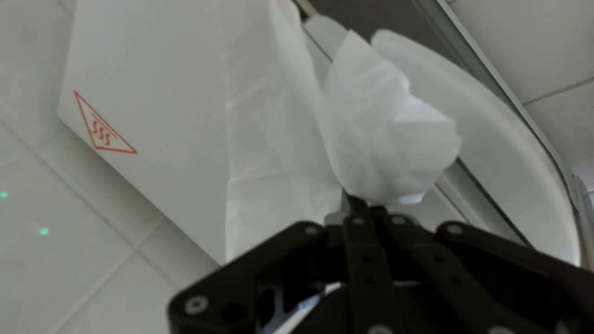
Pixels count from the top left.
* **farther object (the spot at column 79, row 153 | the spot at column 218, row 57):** the spot at column 79, row 153
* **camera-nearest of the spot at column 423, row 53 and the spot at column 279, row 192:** the spot at column 423, row 53
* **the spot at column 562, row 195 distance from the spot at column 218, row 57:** 16.1 cm
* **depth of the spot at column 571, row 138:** 30.1 cm
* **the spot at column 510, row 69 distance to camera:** 28.9 cm
